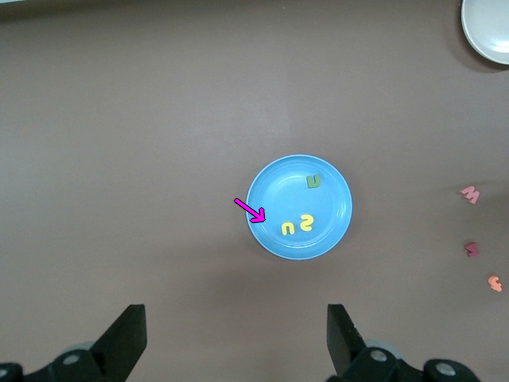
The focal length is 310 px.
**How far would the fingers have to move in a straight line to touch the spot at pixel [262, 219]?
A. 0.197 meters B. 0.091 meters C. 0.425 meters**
C

